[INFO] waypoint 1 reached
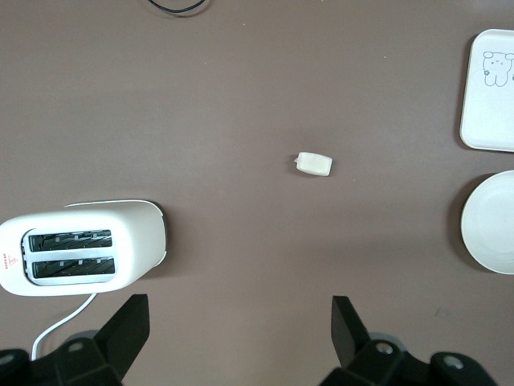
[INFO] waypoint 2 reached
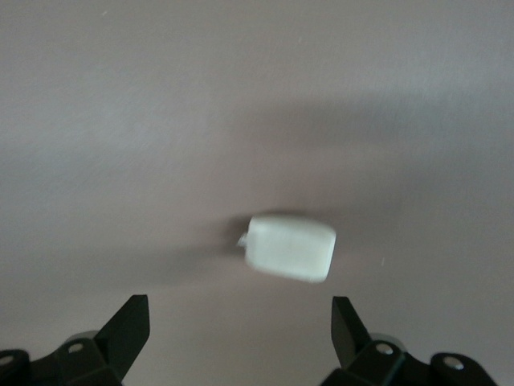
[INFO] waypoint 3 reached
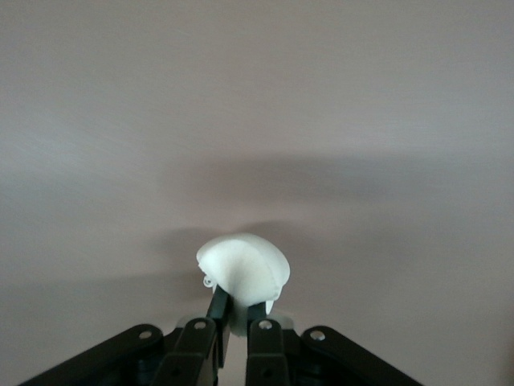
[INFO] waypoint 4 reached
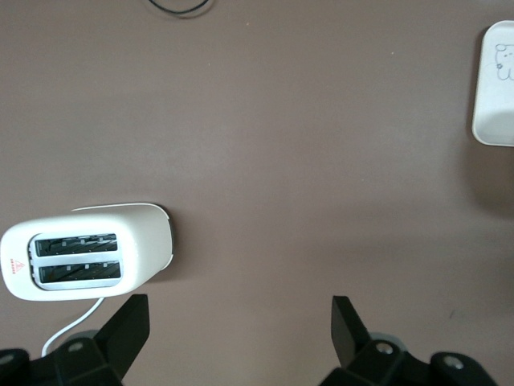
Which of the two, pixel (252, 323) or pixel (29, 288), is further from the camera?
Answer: pixel (252, 323)
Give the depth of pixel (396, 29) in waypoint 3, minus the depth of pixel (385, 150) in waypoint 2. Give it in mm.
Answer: -39 millimetres
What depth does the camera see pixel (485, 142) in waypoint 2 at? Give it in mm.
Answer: about 242 millimetres
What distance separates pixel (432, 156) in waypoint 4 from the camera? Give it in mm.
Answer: about 581 millimetres
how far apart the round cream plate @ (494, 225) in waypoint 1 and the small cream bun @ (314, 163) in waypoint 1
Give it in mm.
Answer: about 377 millimetres
